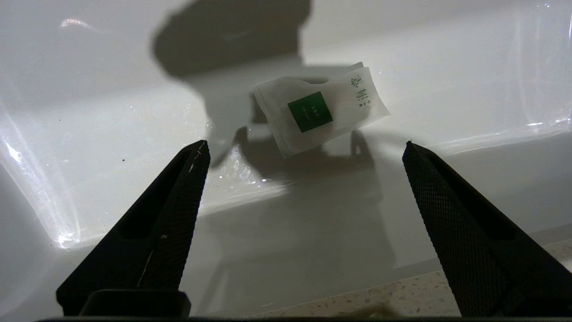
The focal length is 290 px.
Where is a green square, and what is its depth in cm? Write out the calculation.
Location: (309, 108)
Opposite edges: (294, 118), (326, 105)
Span in pixels = sqrt((326 - 294)**2 + (118 - 105)**2) = 35 px
Actual span ~ 2.7 cm
Distance from the camera = focal length * actual span / span in pixels = 290 * 2.7 / 35 = 22.4 cm
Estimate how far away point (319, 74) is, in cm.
23.8
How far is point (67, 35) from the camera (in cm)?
20.7
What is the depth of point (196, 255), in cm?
23.7
